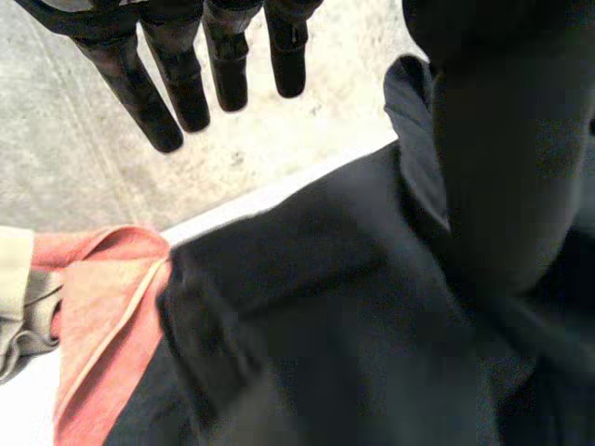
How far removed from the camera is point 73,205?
0.559 m

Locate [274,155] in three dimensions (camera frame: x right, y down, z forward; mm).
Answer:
(-48, -143, 739)

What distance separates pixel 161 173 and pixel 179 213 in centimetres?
7.7

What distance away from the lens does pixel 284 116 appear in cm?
73.7

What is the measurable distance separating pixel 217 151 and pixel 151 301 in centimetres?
41.4

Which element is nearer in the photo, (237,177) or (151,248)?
(151,248)

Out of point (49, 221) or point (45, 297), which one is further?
point (49, 221)

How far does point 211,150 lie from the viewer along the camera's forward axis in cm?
66.5

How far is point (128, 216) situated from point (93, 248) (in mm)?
172

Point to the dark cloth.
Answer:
[325, 325]

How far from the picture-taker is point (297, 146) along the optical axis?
0.765 metres

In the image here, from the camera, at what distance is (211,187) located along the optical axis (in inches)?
26.60

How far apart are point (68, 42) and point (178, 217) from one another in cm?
30.5

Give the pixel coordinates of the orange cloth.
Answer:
[103,317]

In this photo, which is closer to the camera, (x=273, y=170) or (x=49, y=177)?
(x=49, y=177)

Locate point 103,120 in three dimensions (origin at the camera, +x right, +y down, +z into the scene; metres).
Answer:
(-0.302, -0.164, 0.562)

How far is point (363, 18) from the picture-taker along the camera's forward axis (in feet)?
2.641

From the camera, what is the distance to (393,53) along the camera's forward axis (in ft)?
2.860

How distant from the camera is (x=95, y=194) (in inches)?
22.55
